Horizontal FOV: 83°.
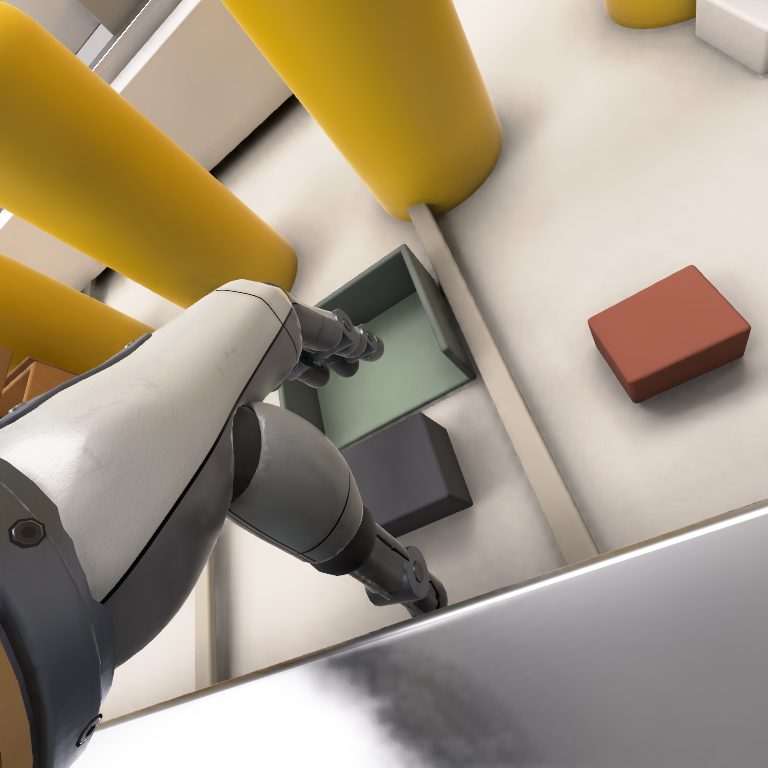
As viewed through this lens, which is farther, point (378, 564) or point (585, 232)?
point (585, 232)

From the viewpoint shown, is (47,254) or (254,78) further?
(47,254)

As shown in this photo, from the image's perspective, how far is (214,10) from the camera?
0.442m

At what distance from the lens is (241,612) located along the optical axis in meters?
0.299

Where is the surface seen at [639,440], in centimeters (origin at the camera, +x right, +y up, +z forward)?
(12.3, -2.7, 20.9)

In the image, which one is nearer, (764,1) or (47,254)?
(764,1)

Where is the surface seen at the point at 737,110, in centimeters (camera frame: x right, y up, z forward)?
(19.7, 15.2, 24.1)

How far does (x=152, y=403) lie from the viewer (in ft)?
0.258

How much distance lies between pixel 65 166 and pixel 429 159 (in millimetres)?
227

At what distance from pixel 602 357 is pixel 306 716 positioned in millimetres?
213

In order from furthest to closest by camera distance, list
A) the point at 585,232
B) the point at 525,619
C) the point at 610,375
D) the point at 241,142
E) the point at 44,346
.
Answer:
1. the point at 241,142
2. the point at 44,346
3. the point at 585,232
4. the point at 610,375
5. the point at 525,619

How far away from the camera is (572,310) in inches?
9.86

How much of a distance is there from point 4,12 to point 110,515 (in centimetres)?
32.8

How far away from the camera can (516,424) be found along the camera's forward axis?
0.738ft

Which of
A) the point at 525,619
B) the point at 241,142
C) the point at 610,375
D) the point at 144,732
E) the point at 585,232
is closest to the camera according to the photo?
the point at 525,619

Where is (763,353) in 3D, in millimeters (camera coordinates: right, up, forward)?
(171, 14, 195)

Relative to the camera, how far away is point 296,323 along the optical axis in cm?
13.3

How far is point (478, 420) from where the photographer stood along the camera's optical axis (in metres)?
0.257

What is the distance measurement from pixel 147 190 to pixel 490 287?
9.53 inches

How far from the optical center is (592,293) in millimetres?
248

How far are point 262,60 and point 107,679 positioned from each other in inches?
23.34

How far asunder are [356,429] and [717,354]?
20.1 centimetres

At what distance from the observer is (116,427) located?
0.237ft
